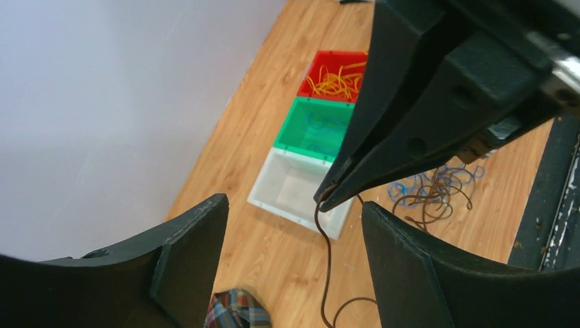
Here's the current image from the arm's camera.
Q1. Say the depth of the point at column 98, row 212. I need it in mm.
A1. Its depth is about 630 mm.

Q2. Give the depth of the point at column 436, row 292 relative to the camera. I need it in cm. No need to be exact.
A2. The depth is 7 cm.

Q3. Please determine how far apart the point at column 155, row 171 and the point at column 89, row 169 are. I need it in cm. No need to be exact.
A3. approx 14 cm

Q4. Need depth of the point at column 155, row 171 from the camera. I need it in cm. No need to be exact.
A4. 71 cm from the camera.

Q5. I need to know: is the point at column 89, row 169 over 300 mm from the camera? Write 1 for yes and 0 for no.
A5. 1

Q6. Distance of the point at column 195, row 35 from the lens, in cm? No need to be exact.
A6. About 70 cm from the camera.

